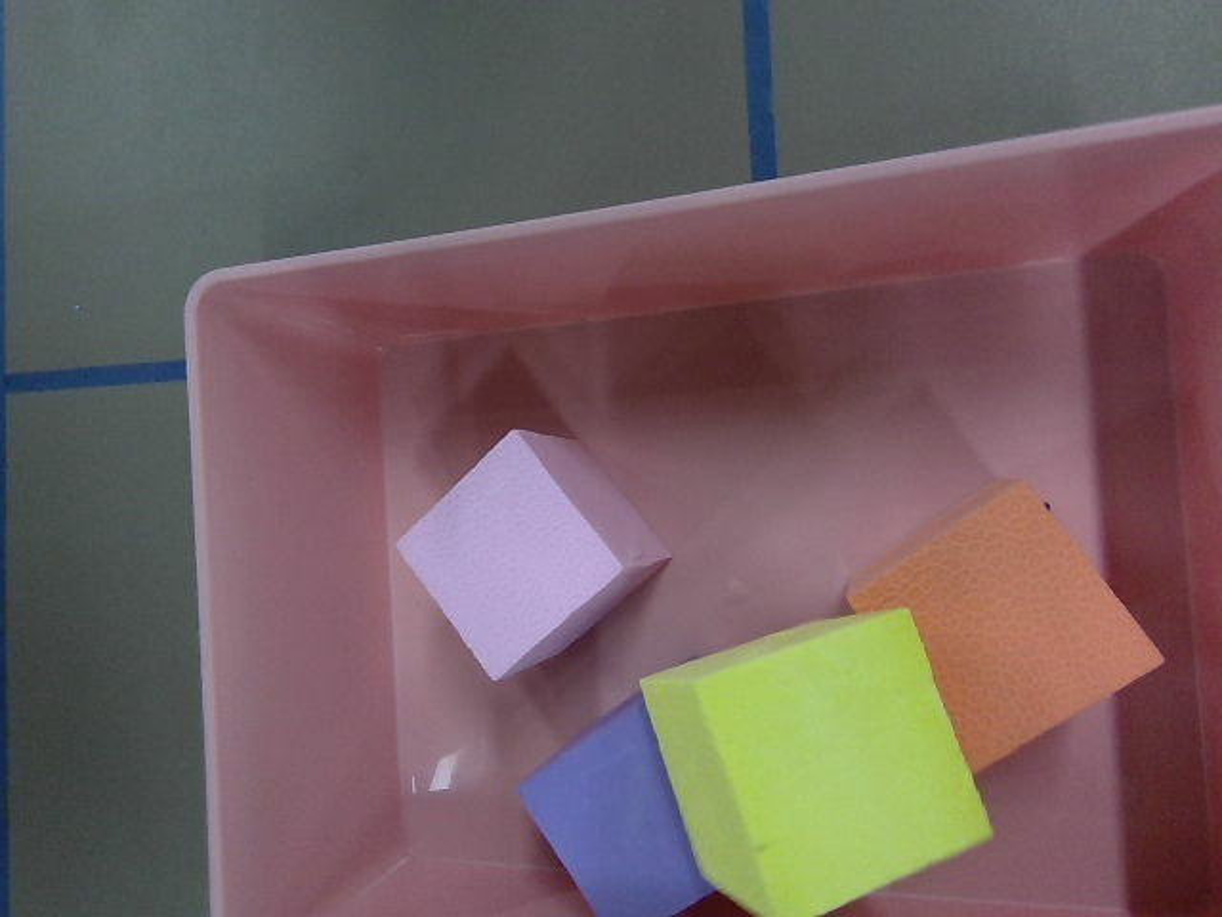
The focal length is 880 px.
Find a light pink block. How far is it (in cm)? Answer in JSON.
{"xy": [531, 549], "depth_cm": 29.3}
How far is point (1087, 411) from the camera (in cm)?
29.9
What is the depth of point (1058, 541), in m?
0.249
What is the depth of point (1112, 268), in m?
0.298
